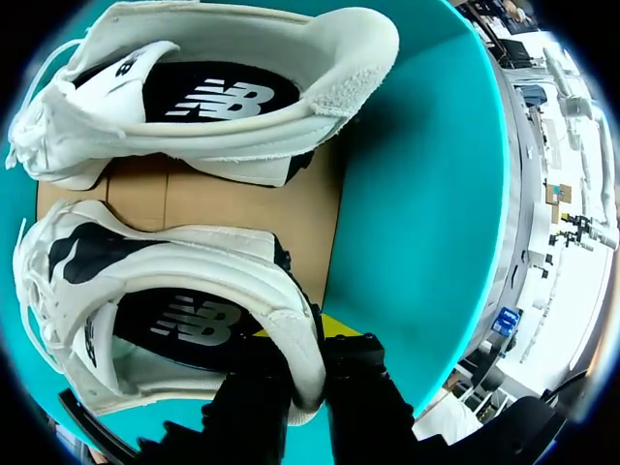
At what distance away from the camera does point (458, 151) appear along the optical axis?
70 millimetres

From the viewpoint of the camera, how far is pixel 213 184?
0.451 feet

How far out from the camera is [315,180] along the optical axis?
0.538 feet

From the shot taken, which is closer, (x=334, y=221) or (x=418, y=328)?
(x=418, y=328)

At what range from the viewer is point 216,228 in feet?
0.446

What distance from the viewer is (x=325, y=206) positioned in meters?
0.171

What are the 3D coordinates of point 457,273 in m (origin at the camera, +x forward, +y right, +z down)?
(0.071, 0.065, 0.016)

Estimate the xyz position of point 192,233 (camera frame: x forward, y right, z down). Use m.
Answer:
(0.123, -0.079, -0.002)

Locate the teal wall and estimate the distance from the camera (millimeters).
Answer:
(426, 194), 91 millimeters

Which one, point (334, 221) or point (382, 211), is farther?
point (334, 221)

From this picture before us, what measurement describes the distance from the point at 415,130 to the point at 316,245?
120mm

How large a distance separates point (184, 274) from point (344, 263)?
0.123m

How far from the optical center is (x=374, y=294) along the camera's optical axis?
0.125m

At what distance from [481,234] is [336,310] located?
131 mm

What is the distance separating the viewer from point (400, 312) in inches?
3.97

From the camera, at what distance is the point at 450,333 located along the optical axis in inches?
2.69

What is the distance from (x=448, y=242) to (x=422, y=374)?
0.225 feet

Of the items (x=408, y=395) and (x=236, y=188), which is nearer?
(x=408, y=395)
